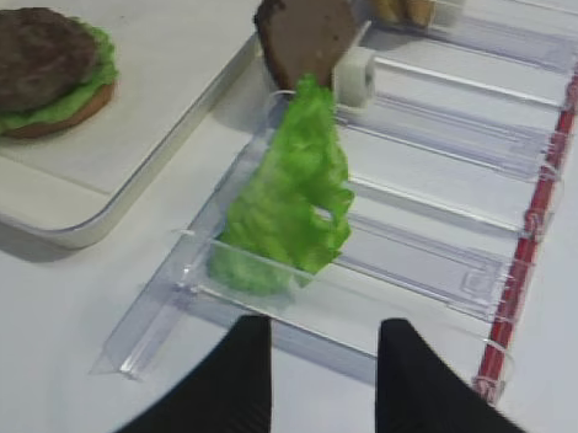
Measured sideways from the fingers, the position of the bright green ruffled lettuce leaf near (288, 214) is 0.020 m to the left.
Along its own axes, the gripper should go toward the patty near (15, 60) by 0.199 m to the left and 0.022 m up.
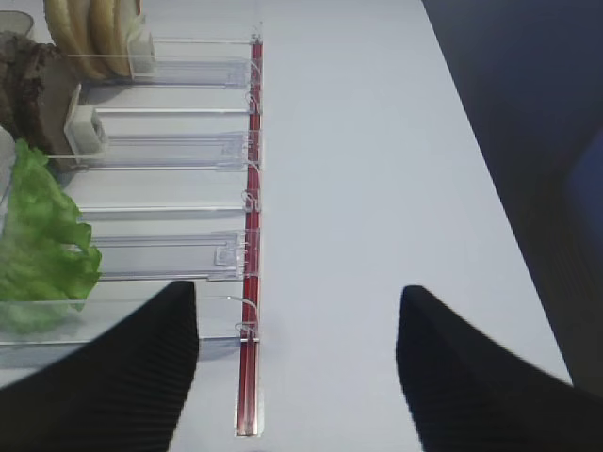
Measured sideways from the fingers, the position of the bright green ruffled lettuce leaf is 0.145 m to the left.
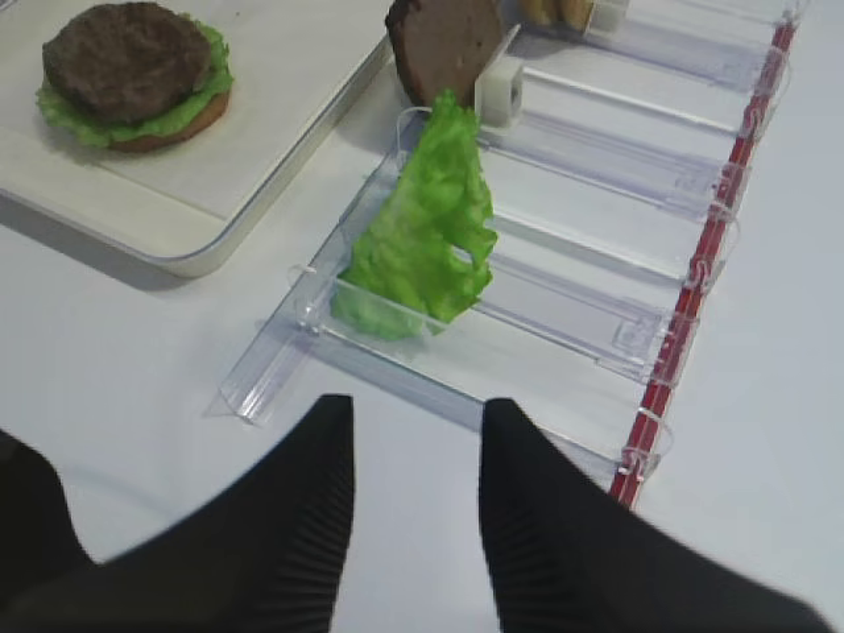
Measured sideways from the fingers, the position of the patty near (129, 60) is 0.168 m to the left.
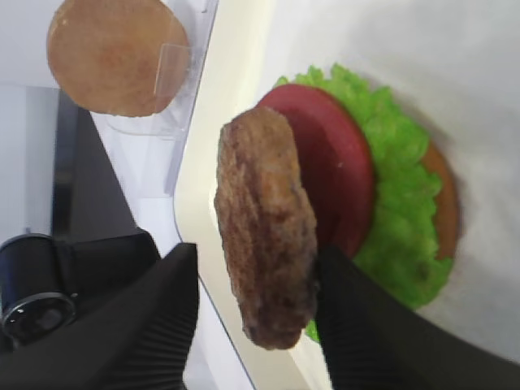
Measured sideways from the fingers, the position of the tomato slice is 0.028 m to the right.
